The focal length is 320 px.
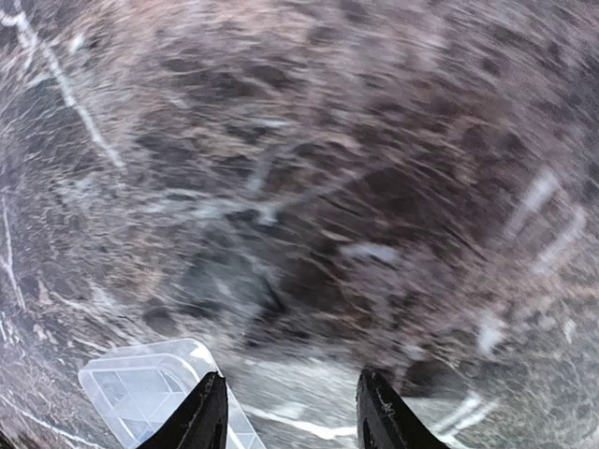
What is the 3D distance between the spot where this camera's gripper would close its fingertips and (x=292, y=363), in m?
0.009

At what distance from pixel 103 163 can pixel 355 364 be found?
0.368 feet

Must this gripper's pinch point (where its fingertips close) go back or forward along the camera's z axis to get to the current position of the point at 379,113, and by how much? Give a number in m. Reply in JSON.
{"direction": "back", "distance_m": 0.017}

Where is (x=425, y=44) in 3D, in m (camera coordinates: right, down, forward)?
(0.035, -0.047, 0.069)

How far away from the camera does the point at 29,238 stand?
0.127 meters

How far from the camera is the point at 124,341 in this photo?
121 millimetres

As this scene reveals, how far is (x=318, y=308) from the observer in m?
0.093

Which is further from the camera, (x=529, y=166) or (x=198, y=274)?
(x=198, y=274)

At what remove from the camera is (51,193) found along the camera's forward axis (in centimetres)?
11.5

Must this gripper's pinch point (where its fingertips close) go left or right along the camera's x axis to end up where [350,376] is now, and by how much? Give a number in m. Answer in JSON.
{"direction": "right", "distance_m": 0.019}

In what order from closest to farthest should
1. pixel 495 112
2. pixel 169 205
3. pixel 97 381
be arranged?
pixel 495 112 < pixel 169 205 < pixel 97 381

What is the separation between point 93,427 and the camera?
0.156m

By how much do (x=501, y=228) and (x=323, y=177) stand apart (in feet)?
0.169

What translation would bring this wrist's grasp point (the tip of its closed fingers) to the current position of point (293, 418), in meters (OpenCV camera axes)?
(0.001, 0.021, 0.013)

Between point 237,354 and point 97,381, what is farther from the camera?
point 97,381

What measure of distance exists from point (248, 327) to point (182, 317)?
0.086ft

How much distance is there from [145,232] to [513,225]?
0.115m

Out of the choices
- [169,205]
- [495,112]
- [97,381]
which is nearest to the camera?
[495,112]

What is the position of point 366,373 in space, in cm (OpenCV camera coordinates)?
(2.4, 4.7, 9.3)

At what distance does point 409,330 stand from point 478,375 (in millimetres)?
32

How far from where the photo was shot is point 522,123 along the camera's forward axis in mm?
67

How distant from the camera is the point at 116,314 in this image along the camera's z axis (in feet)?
0.387

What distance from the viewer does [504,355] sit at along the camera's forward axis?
0.081 m

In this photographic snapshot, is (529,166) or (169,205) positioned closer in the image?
(529,166)

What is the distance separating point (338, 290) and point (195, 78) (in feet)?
0.250

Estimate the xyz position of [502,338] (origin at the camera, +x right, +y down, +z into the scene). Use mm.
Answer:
(65, 35, 80)

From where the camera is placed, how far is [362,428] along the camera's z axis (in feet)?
0.295
